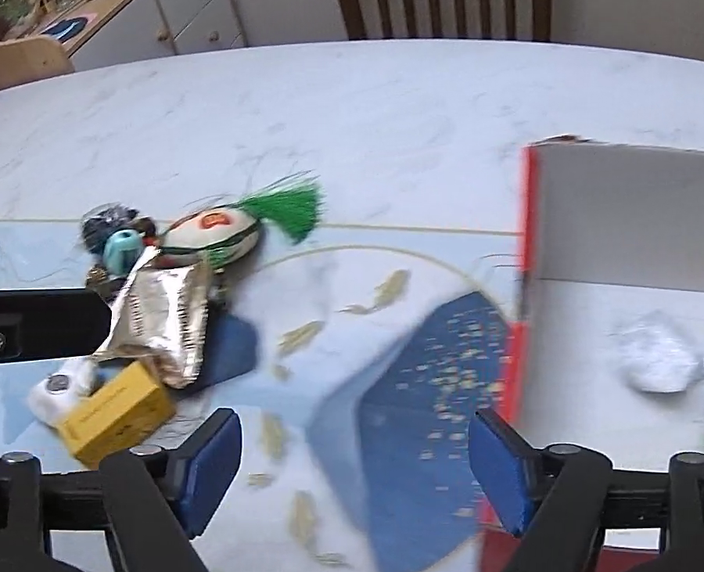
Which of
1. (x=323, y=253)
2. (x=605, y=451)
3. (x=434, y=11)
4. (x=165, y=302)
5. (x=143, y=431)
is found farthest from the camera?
(x=434, y=11)

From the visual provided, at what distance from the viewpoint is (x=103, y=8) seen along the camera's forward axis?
0.89 m

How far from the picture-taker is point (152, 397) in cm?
33.7

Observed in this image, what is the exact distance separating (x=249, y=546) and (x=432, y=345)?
0.16 metres

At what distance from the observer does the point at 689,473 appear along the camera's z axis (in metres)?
0.08

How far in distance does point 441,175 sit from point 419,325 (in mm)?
147

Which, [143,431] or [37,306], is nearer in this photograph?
[37,306]

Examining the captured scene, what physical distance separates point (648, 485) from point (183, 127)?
588mm

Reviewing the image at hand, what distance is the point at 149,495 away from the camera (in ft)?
0.25

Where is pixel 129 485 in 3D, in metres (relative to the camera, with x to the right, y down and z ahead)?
(-0.033, 0.030, 0.080)

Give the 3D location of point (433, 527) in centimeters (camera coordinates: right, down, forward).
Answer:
(4.2, 12.5, 28.5)

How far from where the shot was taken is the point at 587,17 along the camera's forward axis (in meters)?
1.14

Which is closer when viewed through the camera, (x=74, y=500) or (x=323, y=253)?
(x=74, y=500)

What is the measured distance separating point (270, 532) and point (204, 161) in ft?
1.18

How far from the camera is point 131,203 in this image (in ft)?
1.70

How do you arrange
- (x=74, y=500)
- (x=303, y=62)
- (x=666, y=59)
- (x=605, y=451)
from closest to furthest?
(x=74, y=500) → (x=605, y=451) → (x=666, y=59) → (x=303, y=62)

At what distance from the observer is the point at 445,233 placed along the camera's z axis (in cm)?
41.9

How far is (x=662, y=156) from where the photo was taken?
280 millimetres

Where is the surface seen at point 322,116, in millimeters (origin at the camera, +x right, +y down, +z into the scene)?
(-28, -162, 547)

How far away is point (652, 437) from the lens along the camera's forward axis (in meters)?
0.29

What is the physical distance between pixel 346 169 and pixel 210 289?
0.553 ft

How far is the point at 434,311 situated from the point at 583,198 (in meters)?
0.12

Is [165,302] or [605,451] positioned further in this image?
[165,302]
